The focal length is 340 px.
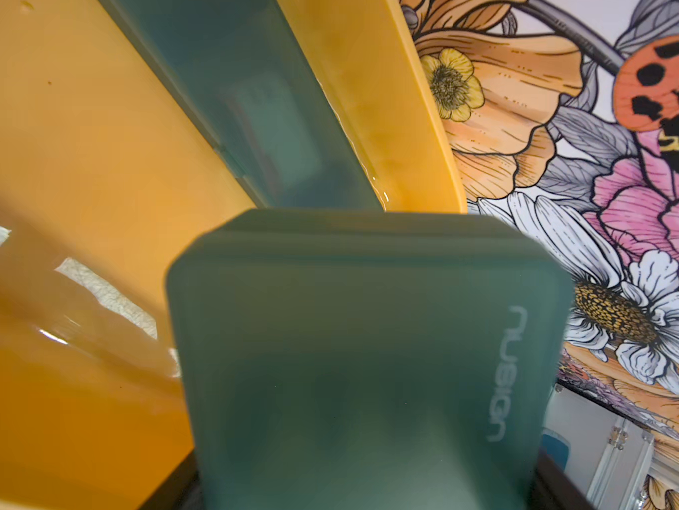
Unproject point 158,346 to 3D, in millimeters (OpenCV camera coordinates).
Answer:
(-104, 49, 207)

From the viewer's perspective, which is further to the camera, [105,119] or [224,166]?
[224,166]

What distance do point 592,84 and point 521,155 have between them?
7.6 cm

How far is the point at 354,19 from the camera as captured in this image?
177 millimetres

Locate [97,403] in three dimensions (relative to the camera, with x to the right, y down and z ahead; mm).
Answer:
(-119, 69, 182)

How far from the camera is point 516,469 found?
6.0cm

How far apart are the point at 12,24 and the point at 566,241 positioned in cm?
37.7

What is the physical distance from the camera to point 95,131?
167 mm

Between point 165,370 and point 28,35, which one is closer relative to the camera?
point 28,35

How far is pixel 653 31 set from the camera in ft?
0.452

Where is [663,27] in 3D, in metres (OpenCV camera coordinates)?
(0.146, -0.096, 0.134)

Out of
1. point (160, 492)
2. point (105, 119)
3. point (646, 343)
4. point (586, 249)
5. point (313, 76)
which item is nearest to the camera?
point (160, 492)

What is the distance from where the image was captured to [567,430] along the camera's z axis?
606 mm

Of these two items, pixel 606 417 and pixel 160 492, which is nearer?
pixel 160 492

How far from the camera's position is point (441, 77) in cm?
24.0

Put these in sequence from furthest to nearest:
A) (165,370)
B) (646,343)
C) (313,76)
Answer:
(646,343), (165,370), (313,76)

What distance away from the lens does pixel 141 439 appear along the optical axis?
0.187m

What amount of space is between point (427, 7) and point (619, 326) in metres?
0.363

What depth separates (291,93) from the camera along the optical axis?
0.610ft

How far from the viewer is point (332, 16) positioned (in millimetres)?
183

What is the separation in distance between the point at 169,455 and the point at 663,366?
0.483 metres

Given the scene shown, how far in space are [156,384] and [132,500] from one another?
0.059 metres

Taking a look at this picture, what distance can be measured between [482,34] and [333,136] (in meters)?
0.108
